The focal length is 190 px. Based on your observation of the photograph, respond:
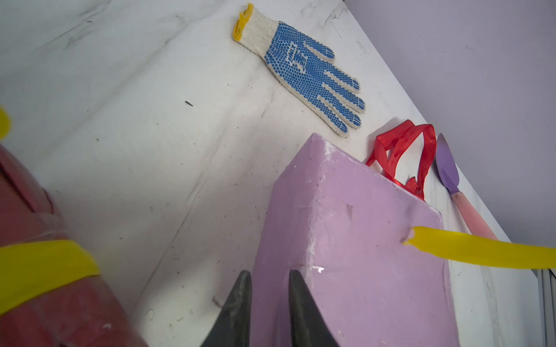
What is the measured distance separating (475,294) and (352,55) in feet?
1.360

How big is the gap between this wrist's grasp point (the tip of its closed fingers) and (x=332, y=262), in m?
0.035

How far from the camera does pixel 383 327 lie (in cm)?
10.8

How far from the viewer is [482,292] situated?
298 millimetres

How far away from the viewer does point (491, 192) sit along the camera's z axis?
442 mm

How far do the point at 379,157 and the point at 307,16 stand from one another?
262mm

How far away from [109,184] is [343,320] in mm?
170

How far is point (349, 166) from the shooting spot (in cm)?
14.0

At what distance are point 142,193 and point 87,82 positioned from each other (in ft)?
0.315

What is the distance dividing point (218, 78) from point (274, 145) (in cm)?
9.2

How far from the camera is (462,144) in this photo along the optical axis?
0.447m

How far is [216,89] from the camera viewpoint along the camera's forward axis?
0.207 m

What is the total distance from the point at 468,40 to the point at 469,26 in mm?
23

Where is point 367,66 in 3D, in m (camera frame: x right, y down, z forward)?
(0.187, -0.194, 0.386)

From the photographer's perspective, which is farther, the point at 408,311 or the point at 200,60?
the point at 200,60

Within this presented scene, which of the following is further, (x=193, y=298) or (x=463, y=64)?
(x=463, y=64)

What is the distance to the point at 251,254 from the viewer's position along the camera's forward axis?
16.8 cm

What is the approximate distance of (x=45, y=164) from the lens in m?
0.128

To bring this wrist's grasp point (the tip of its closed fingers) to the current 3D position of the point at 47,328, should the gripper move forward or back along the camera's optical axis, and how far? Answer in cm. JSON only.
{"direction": "back", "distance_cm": 3.3}

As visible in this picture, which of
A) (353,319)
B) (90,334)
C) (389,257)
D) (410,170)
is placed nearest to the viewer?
(90,334)

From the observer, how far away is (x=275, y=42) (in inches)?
10.57

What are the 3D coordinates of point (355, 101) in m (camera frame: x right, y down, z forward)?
(0.132, -0.104, 0.312)

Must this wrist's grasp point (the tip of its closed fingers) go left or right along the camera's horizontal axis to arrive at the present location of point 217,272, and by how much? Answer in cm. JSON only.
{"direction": "left", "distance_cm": 4.4}

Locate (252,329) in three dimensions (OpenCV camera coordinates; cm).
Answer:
(-1.2, 8.2, 10.7)

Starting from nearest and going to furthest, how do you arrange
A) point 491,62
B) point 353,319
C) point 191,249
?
point 353,319, point 191,249, point 491,62

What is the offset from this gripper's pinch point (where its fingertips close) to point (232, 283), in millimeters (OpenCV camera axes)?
(-32, 32, 59)
